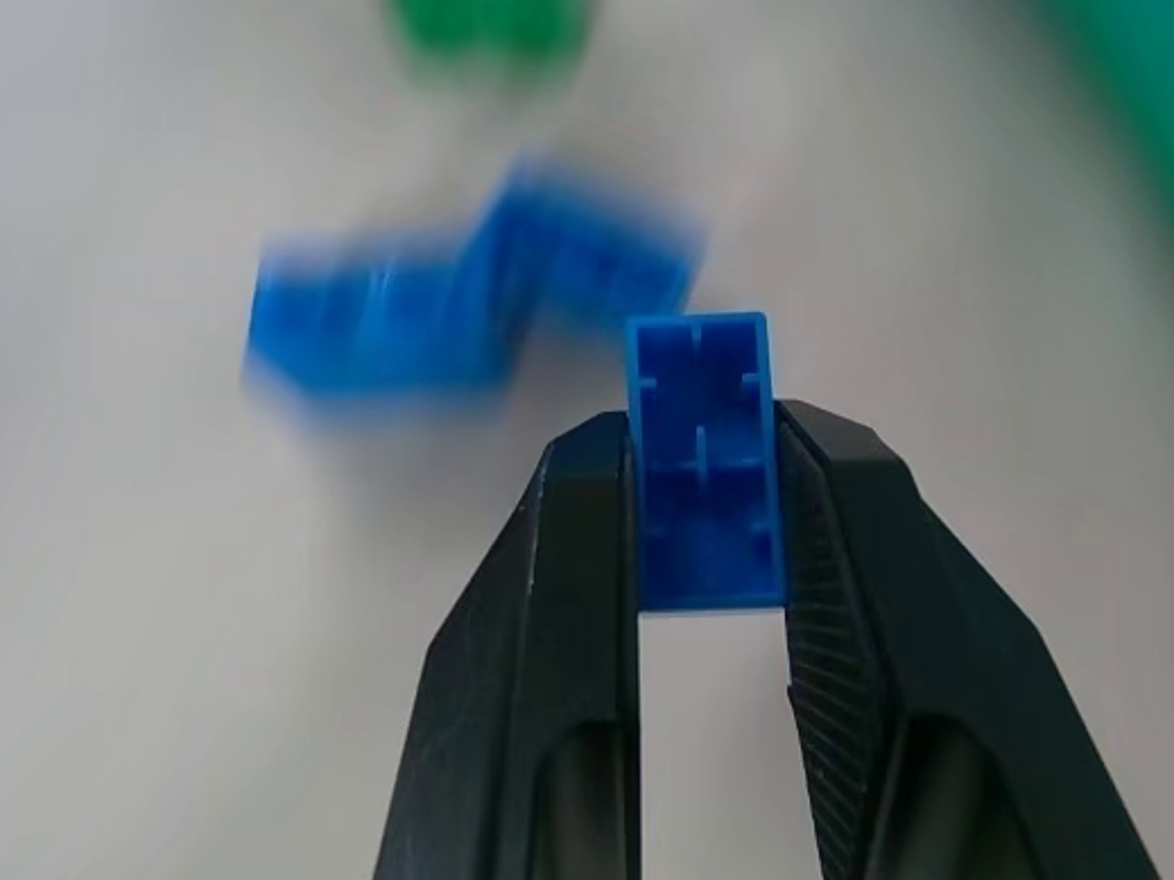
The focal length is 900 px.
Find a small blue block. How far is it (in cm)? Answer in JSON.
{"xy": [704, 458], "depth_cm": 9.6}
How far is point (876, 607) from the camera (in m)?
0.064
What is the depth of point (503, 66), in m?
0.164
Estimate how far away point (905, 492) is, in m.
0.074
